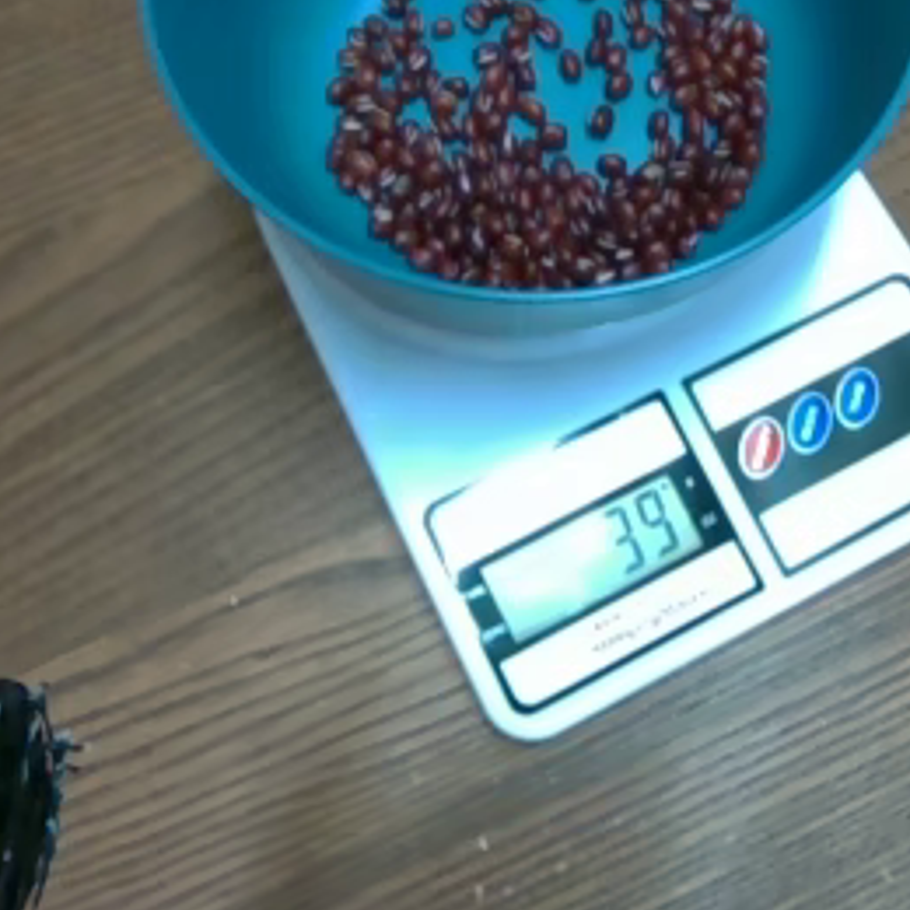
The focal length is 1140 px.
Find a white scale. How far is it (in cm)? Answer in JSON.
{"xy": [649, 470], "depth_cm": 28.7}
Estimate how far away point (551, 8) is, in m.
0.31
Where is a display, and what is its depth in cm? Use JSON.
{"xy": [631, 537], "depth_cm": 28.3}
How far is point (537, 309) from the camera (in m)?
0.23
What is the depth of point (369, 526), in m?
0.30
